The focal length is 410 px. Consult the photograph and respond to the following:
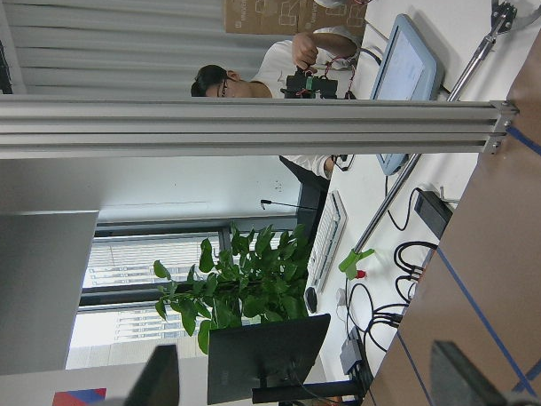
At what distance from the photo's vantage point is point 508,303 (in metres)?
0.542

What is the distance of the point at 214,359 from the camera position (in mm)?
1090

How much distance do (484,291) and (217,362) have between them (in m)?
0.746

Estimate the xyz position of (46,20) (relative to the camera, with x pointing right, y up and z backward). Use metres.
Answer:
(-1.637, 1.330, -3.002)

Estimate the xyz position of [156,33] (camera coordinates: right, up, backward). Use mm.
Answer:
(-868, 1292, -3143)

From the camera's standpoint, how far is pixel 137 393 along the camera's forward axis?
0.370 feet

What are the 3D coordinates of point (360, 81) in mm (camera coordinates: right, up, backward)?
(253, 341, -1158)

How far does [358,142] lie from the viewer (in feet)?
1.636

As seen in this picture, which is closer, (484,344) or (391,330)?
(484,344)

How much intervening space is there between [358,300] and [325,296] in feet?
1.056

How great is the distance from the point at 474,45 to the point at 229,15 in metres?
2.306

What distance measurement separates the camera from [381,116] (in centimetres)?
48.2

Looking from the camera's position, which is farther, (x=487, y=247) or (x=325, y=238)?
(x=325, y=238)

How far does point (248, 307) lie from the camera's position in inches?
119.76

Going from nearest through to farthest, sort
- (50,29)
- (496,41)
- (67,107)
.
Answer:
(67,107) → (496,41) → (50,29)

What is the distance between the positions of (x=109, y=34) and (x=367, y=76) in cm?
266.0

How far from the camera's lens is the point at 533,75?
486 mm

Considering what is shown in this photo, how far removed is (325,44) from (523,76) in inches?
37.78

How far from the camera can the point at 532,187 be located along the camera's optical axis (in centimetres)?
49.7

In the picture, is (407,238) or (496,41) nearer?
(496,41)

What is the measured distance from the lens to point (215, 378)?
46.40 inches

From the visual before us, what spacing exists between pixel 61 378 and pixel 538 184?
9.287ft

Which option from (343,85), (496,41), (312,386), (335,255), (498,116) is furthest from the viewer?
(335,255)
